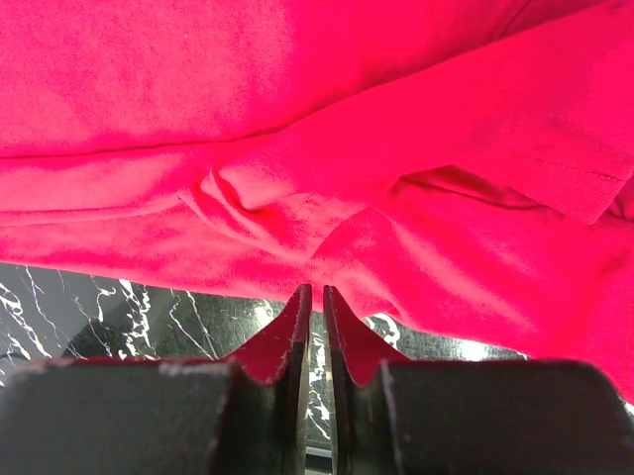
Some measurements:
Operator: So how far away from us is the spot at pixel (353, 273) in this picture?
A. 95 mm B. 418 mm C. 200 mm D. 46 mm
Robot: C
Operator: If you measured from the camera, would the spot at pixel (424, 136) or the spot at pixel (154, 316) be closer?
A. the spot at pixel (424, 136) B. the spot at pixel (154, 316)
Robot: A
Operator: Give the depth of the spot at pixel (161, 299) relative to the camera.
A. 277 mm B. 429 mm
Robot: A
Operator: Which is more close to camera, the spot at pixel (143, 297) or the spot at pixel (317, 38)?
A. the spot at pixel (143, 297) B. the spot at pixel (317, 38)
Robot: B
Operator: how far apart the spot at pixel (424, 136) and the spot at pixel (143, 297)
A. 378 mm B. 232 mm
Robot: B
